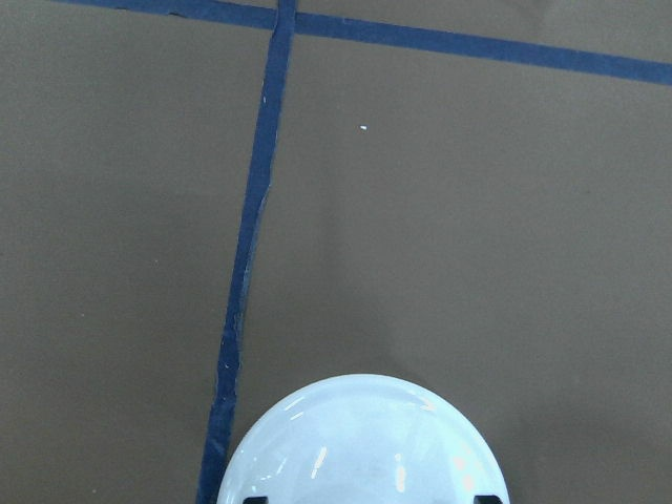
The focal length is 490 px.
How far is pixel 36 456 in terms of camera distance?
0.192 m

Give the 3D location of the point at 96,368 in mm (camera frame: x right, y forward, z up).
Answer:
(-96, 196, -45)

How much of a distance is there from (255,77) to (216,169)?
0.044 metres

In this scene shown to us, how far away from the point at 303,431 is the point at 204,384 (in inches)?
1.74

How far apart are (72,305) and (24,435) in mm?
54

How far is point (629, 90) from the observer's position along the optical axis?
21.1 centimetres

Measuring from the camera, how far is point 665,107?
210 mm

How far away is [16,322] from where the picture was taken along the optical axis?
19.7 centimetres

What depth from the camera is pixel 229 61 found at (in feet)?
0.690

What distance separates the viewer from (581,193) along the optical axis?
0.205 metres

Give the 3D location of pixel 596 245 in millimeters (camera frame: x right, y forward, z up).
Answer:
(108, 203, 4)

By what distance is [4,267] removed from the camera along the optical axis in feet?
0.655

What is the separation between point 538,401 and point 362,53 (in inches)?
6.40

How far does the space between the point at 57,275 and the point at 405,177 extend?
0.149 meters

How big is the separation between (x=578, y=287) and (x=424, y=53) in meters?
0.118

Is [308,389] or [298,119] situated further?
[298,119]

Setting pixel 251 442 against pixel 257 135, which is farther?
pixel 257 135

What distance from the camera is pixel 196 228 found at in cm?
20.2

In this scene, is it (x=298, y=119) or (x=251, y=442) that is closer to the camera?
(x=251, y=442)

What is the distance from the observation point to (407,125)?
208 millimetres

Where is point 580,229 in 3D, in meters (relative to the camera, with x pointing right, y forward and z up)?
(0.102, 0.204, 0.011)
